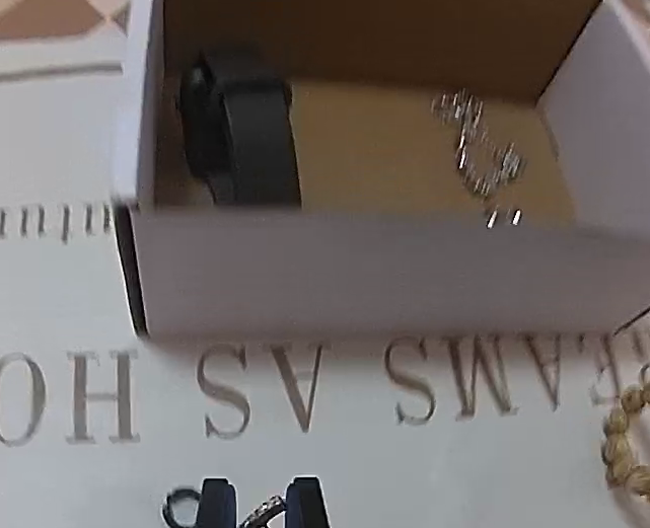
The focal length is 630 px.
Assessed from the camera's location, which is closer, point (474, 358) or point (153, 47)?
point (153, 47)

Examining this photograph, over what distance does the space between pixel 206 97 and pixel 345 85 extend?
0.281 ft

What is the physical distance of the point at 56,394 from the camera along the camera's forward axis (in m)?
0.172

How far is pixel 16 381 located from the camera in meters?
0.171

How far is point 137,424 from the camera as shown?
0.568ft

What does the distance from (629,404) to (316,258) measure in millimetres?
138

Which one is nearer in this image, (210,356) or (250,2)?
(210,356)

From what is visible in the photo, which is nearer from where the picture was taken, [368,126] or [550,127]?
[368,126]

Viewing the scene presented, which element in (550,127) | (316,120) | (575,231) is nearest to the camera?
(575,231)

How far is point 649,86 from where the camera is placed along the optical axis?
0.202 meters

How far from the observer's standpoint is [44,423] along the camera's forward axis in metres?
0.167

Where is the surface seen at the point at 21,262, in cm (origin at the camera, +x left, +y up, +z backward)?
(10.1, 0.2, -19.0)

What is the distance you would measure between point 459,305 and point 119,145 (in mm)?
110

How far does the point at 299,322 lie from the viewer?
188 millimetres

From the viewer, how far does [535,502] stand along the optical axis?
18.7cm

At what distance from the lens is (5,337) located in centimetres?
17.7

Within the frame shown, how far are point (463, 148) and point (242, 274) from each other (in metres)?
0.133

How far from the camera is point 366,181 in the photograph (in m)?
0.233

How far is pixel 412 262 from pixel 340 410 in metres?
0.056

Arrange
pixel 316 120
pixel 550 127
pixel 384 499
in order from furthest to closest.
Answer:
pixel 550 127
pixel 316 120
pixel 384 499

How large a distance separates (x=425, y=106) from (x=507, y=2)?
0.192 ft

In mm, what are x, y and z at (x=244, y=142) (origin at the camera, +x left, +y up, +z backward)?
(22, 35, -174)

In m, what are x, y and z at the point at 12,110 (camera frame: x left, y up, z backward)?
(0.122, 0.064, -0.221)
